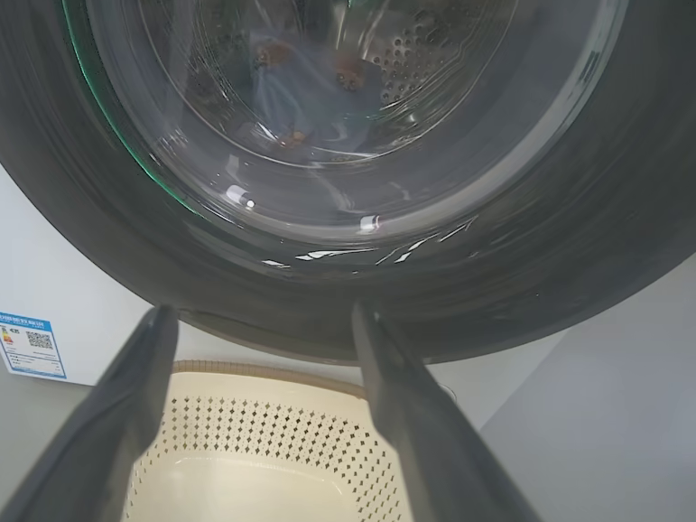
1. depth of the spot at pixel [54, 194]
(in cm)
28.6 cm.
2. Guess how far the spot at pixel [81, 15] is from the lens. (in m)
0.245 m.
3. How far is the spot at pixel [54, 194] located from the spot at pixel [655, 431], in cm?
81.6 cm.
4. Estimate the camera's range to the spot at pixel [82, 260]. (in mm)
360 mm.
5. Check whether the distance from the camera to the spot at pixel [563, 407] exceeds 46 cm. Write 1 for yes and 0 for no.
1
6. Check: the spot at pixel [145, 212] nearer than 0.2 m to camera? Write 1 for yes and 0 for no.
0
